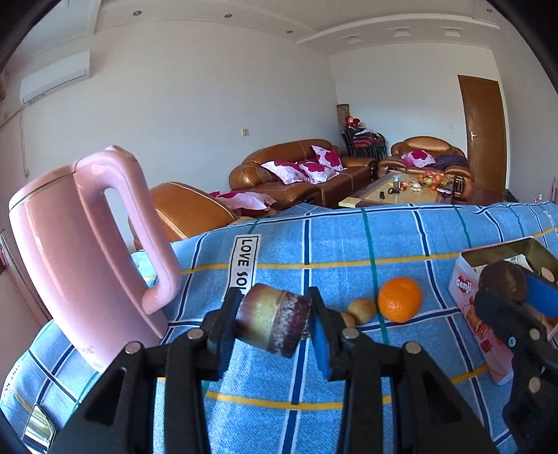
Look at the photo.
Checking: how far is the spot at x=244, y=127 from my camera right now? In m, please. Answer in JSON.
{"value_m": 2.47}
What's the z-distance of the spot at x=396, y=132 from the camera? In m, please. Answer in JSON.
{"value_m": 3.37}
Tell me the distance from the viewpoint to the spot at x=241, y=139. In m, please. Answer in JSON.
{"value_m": 2.46}
